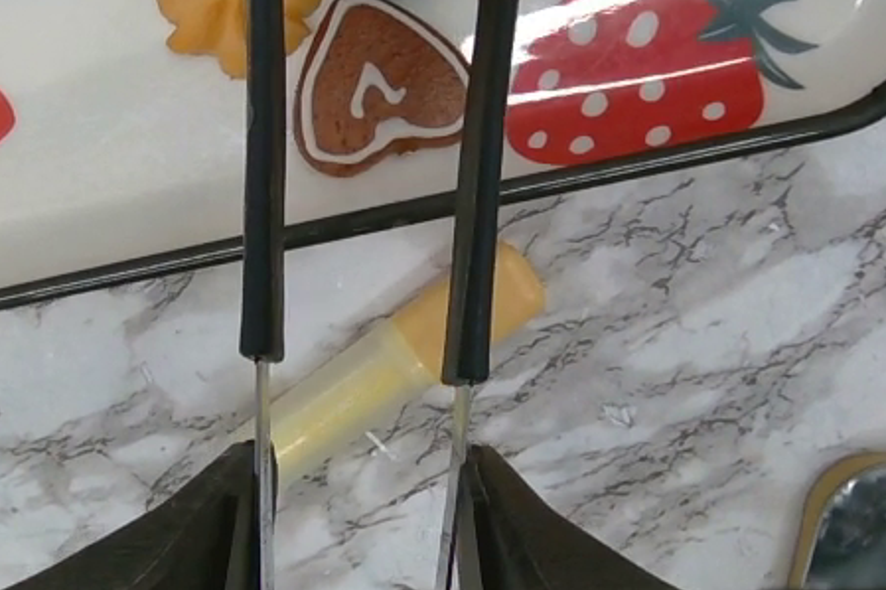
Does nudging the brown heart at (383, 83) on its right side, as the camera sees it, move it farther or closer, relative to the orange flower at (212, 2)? closer
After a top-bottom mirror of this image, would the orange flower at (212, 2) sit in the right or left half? left
